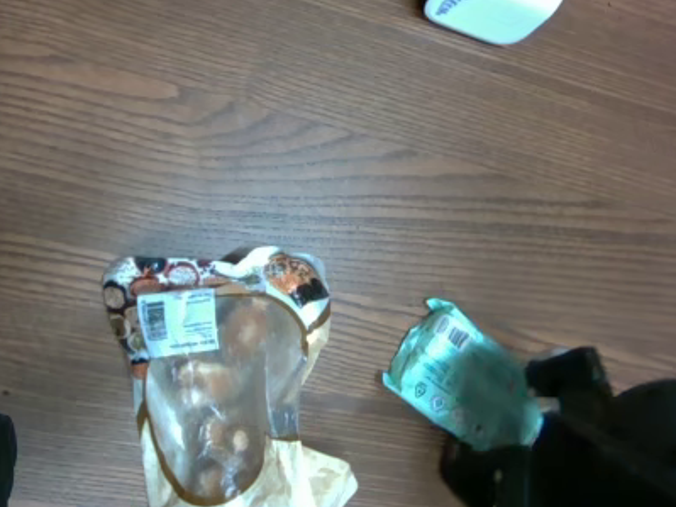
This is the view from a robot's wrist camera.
From the lens, the teal packet at pixel (456, 380) is about forty-one centimetres away.
Along the camera's viewing axis, point (49, 95) is thirty-four centimetres out.
The distance between the camera and point (571, 306) comes out to forty-eight centimetres.
The straight-line distance between the teal packet at pixel (456, 380) and point (49, 95) is thirty-four centimetres.
In this image, the depth of point (580, 289) is roughly forty-nine centimetres.
The distance between the lens and point (256, 417) is thirty-eight centimetres.
The distance of point (158, 195) from point (270, 297) is about ten centimetres.
The segment joining point (580, 289) and point (100, 55) has a length of forty-two centimetres.
